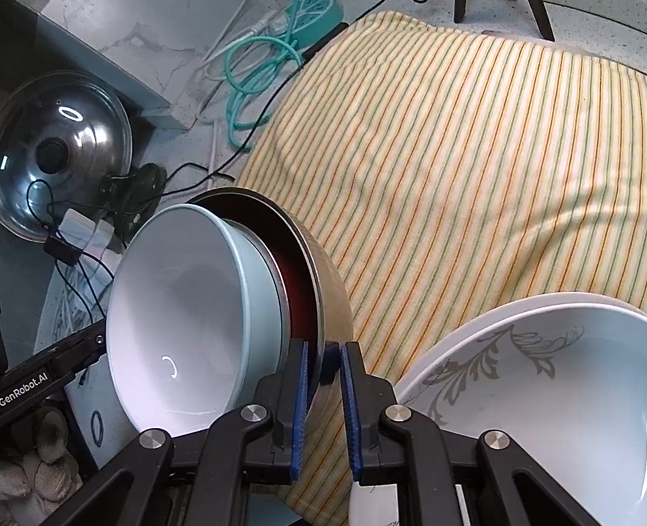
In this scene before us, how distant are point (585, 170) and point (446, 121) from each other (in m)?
0.105

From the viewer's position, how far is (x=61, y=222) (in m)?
0.365

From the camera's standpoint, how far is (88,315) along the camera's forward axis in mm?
440

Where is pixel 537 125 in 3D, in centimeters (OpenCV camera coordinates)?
(14.6, -9.5, 17.4)

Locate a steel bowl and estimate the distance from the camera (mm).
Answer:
(330, 298), 133 mm

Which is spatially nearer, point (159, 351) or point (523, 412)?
point (523, 412)

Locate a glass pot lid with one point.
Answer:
(53,160)

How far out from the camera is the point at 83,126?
42.6 centimetres

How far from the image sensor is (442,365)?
0.123 metres

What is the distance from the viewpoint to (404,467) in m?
0.063

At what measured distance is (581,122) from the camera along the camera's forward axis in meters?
0.157

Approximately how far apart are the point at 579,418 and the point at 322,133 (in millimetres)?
270

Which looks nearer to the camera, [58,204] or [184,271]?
[184,271]

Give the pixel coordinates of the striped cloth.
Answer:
[486, 155]

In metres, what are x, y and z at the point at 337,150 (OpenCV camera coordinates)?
(0.011, -0.088, 0.246)

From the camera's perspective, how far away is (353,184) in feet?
0.759

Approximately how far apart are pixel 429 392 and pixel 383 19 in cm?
35.6

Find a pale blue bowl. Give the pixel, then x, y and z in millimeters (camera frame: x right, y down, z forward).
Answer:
[190, 324], at (-72, 33, 165)

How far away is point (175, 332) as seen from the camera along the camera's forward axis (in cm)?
16.4

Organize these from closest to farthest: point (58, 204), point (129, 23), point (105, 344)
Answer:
point (105, 344)
point (129, 23)
point (58, 204)

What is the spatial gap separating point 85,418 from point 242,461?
0.551 m
